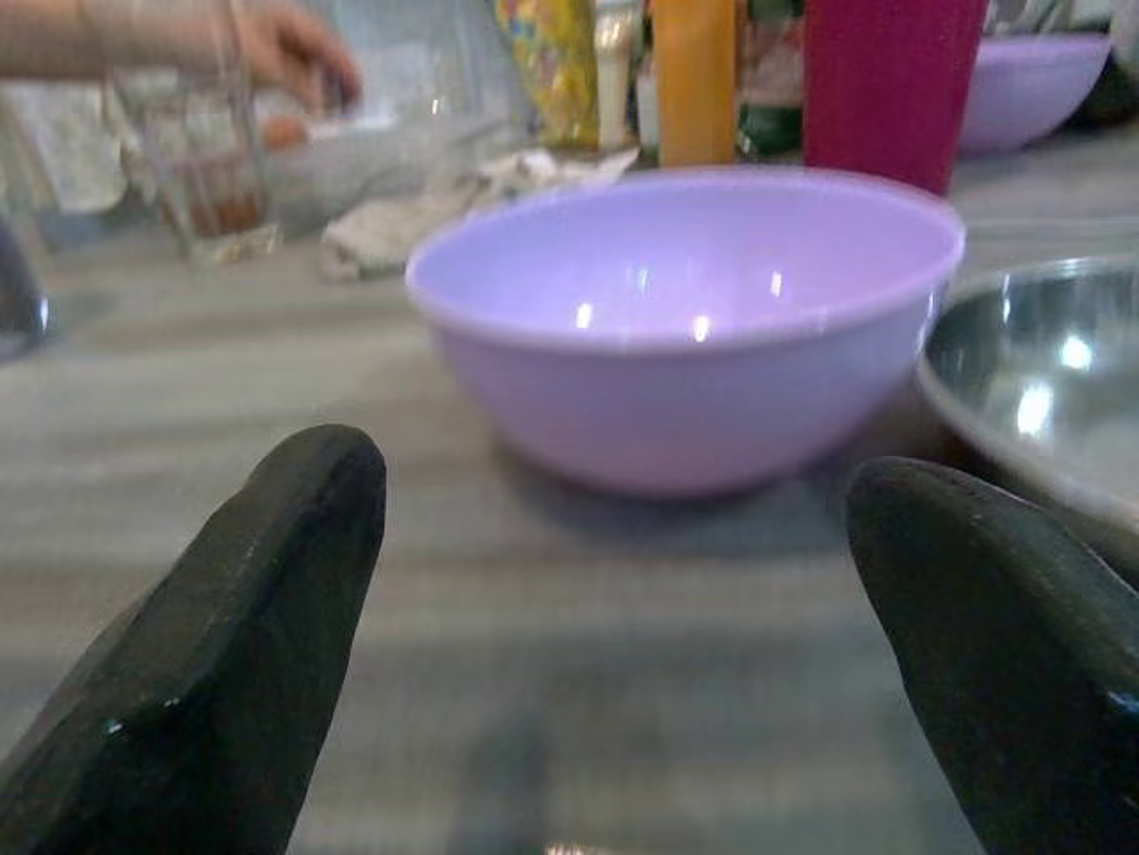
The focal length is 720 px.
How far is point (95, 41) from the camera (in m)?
0.396
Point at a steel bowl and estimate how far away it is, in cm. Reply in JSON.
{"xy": [1029, 360], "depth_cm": 20.3}
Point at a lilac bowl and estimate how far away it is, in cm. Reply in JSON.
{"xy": [634, 366], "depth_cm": 13.5}
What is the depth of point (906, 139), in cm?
38.0
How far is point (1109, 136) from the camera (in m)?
0.481
